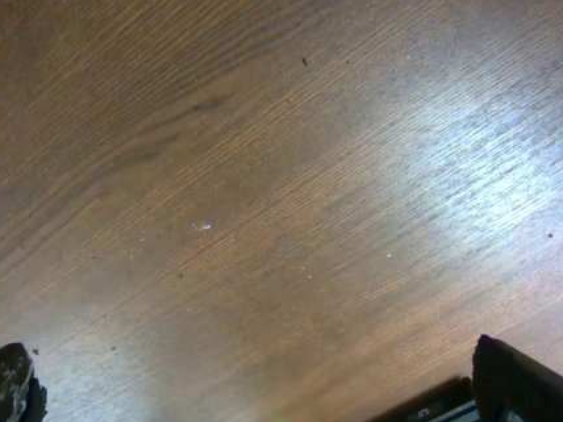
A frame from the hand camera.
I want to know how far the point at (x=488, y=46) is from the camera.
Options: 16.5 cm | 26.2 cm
26.2 cm
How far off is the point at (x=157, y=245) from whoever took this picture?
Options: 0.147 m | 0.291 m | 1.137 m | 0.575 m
0.291 m
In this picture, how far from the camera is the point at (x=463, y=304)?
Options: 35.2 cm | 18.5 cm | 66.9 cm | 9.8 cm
35.2 cm
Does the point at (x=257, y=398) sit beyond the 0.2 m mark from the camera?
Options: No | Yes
Yes
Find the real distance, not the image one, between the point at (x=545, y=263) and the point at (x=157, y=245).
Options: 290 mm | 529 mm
290 mm
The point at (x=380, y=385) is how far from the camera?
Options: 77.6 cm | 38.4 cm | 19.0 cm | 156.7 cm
38.4 cm
